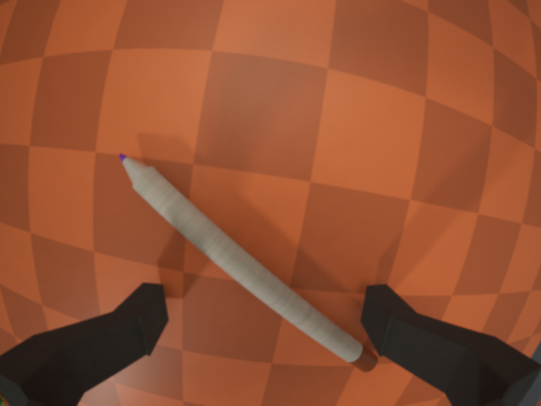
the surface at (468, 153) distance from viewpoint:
97 mm
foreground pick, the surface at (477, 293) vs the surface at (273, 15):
the surface at (273, 15)
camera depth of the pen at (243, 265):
91 mm
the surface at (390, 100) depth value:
92 mm
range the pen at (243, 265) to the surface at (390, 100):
82 mm
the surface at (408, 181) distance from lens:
98 mm
